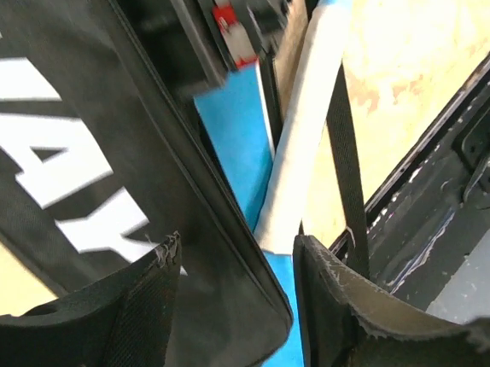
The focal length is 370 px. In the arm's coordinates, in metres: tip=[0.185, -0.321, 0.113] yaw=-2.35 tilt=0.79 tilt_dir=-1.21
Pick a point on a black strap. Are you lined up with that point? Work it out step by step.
Black strap: at (341, 130)
Going straight down, the gripper lands at: (192, 200)
Error right in the image ≈ 0.111 m
Error up in the image ≈ 0.047 m
Image right, in the arm's axes = (cos(yaw), sin(yaw)) = (cos(-2.35), sin(-2.35)) = (-0.703, -0.711)
Image up, in the arm's axes = (-sin(yaw), cos(yaw)) = (0.711, -0.703)
Move = error right * image right + error up * image up = 0.111 * (-0.703, -0.711) + 0.047 * (0.711, -0.703) = (-0.045, -0.112) m
Target = tip + move = (0.185, -0.321) + (-0.045, -0.112) = (0.140, -0.433) m
Distance to move = sqrt((-0.045)^2 + (-0.112)^2) = 0.121 m
Lined up (within 0.02 m)? 0.121 >= 0.02, so no
